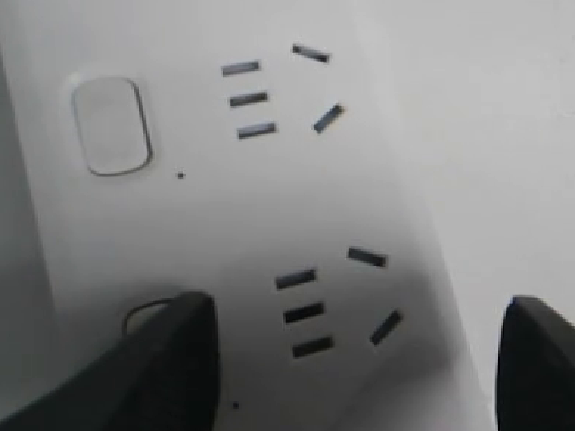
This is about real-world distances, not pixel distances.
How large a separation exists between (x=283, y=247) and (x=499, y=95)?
0.260 feet

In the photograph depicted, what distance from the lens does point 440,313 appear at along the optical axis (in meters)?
0.138

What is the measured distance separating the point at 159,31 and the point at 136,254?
0.041 meters

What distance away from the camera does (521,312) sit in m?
0.108

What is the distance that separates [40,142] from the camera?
0.130m

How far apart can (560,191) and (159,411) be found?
124mm

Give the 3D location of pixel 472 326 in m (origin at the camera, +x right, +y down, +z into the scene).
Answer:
(0.044, 0.026, 0.170)

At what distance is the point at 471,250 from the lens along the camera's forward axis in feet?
0.565

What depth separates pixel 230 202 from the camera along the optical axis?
0.437 feet

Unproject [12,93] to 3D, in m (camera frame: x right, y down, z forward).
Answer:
(-0.048, -0.021, 0.131)

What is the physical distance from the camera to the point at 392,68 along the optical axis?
175 millimetres

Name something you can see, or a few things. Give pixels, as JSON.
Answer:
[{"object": "switch", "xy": [146, 315]}]

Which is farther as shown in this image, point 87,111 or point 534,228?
point 534,228

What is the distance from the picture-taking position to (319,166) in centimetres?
13.7

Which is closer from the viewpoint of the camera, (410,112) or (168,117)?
(168,117)

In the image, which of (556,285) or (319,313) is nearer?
(319,313)

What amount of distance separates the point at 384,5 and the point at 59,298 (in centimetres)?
10.3

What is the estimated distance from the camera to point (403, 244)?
138 mm
